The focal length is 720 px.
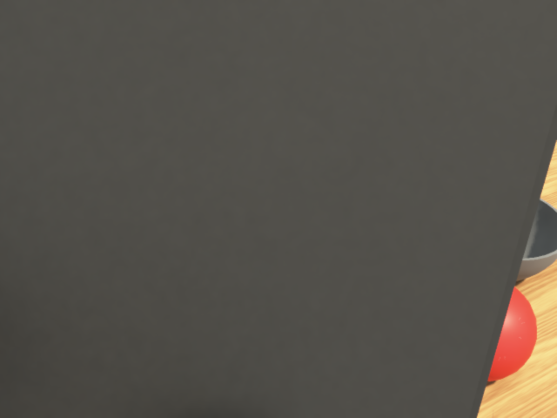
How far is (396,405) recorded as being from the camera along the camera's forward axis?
1.311 feet

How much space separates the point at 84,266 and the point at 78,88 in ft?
0.296

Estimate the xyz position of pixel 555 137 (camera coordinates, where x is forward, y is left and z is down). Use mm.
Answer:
(317, -122, -32)

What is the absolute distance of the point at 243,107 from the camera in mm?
298

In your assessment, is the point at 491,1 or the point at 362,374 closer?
the point at 491,1

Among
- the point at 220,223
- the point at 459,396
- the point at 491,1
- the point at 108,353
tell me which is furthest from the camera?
the point at 459,396

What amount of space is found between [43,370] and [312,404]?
144mm

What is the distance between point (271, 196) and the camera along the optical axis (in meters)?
0.322

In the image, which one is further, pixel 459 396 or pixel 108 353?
pixel 459 396

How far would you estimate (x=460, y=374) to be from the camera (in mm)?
389

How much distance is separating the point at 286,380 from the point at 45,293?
0.133m

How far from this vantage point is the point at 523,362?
54.6 cm

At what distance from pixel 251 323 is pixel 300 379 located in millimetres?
48

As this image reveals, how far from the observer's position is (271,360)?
37.6 centimetres

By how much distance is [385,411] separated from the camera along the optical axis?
0.402m

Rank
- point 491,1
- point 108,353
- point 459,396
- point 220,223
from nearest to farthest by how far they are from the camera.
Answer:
point 491,1 → point 220,223 → point 108,353 → point 459,396

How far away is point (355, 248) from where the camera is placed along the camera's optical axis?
0.340 metres

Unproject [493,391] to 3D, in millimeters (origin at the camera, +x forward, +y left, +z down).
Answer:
(566, -169, 143)

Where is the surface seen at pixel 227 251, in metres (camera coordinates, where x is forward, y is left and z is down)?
(0.337, 0.024, 0.020)

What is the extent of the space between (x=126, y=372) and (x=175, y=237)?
9.1 centimetres

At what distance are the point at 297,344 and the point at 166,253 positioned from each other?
3.40 inches

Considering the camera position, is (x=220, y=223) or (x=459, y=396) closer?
(x=220, y=223)

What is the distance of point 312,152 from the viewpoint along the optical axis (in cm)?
31.1
